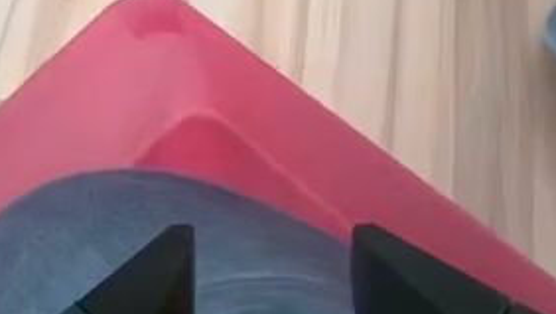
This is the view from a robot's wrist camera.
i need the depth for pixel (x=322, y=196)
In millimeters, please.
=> around 243 millimeters
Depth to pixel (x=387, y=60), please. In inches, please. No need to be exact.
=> around 10 inches
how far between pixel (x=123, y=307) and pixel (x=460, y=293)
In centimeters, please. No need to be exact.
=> around 4 centimeters
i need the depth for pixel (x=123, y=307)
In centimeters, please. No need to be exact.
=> around 7 centimeters
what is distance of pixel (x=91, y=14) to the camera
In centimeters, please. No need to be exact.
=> around 30 centimeters
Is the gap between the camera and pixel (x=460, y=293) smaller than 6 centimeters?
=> no
